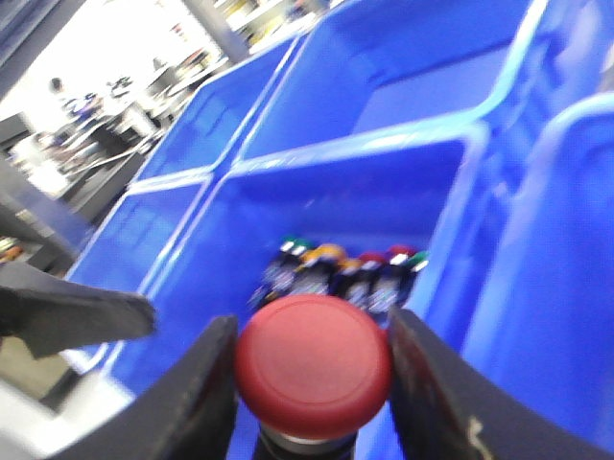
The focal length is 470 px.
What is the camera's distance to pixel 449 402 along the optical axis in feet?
0.245

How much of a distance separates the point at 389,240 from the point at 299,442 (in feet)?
1.707

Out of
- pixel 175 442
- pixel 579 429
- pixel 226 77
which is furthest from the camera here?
pixel 226 77

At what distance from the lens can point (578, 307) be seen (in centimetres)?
32.7

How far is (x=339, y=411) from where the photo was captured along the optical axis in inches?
3.73

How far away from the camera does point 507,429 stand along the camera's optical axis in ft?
0.219

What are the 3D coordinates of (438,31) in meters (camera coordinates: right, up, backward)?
(0.202, 0.282, -0.714)

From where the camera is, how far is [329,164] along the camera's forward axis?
51.9 centimetres

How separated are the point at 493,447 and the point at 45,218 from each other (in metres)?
1.077

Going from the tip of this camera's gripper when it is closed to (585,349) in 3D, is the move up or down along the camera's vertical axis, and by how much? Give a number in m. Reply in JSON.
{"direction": "down", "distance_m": 0.059}

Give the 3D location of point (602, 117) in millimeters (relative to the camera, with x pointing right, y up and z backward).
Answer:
(193, 66, -307)

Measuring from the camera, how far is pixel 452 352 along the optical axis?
0.092 meters

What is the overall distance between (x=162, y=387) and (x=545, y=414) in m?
0.292

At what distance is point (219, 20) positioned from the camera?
1.245 meters

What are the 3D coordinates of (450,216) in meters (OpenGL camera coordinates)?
(0.105, 0.002, -0.340)

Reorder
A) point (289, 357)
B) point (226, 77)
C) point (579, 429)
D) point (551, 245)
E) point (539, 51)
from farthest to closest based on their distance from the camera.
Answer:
point (226, 77), point (539, 51), point (579, 429), point (551, 245), point (289, 357)

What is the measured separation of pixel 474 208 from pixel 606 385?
165mm

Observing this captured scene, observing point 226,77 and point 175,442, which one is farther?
point 226,77

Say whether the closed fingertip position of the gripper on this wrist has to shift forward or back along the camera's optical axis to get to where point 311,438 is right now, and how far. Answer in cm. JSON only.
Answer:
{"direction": "back", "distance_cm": 2.2}

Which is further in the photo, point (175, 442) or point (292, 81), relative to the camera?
point (292, 81)

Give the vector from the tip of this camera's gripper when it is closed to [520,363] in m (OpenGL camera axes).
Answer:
(0.123, -0.052, -0.161)

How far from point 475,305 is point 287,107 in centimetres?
50.7

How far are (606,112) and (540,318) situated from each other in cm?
13.8

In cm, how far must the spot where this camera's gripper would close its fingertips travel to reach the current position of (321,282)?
47.0

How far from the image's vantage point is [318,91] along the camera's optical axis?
2.617 feet

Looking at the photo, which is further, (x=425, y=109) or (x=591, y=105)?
(x=425, y=109)

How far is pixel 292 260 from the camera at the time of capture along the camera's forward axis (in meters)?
0.685
